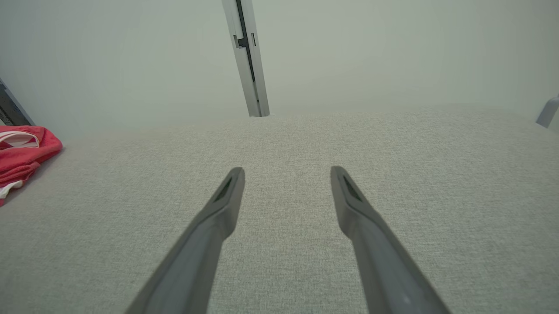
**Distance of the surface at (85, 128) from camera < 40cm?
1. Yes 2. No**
2

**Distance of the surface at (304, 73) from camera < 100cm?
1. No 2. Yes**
2

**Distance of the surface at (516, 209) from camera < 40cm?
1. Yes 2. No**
1

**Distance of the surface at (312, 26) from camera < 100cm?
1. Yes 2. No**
1

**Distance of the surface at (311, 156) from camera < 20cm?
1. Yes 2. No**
2

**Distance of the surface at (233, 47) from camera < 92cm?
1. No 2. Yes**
2

